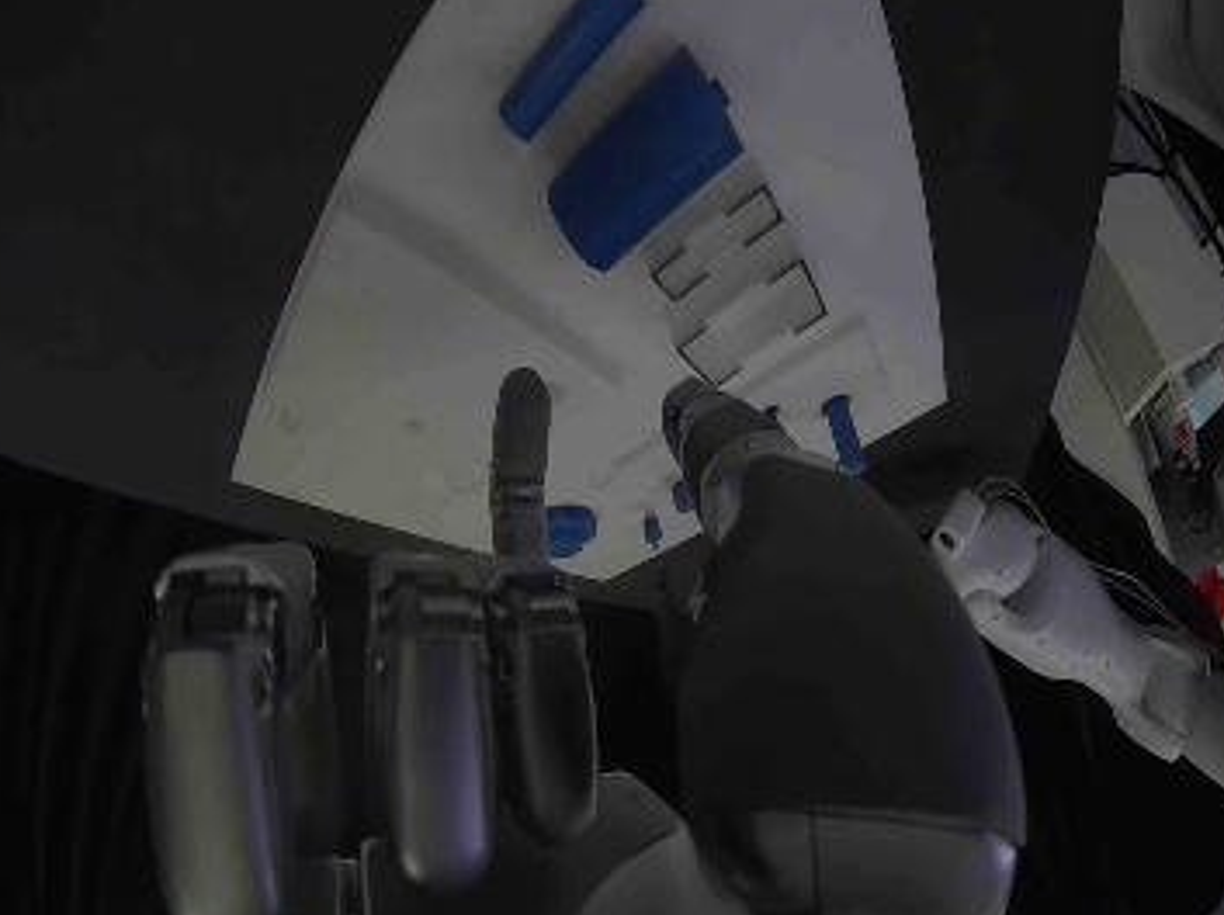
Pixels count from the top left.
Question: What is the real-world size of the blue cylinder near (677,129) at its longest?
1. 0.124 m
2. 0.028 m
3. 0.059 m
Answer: 3.

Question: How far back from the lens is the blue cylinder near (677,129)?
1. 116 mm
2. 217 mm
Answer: 1.

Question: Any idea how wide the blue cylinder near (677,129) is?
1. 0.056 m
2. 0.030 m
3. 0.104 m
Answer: 2.

